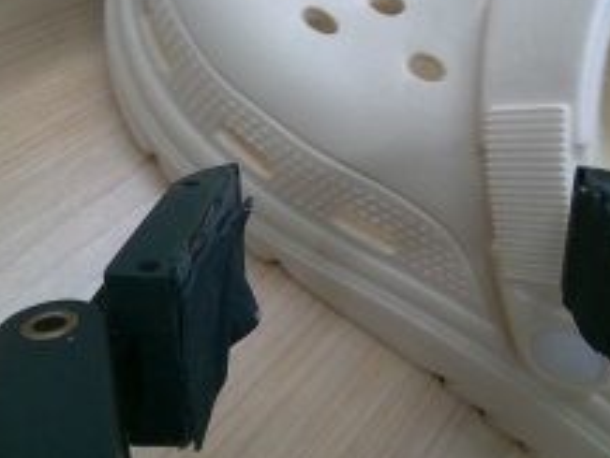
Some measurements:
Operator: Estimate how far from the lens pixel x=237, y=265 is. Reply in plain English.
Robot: The camera is 99 mm from pixel x=237, y=265.
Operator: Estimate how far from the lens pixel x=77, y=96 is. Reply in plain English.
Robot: The camera is 187 mm from pixel x=77, y=96.
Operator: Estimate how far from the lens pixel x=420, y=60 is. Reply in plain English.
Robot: The camera is 132 mm from pixel x=420, y=60.
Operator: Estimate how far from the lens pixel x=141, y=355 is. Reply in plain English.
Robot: The camera is 75 mm from pixel x=141, y=355.
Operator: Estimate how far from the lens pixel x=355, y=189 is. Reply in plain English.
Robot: The camera is 142 mm from pixel x=355, y=189.
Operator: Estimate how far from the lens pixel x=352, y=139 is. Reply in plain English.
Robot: The camera is 137 mm from pixel x=352, y=139.
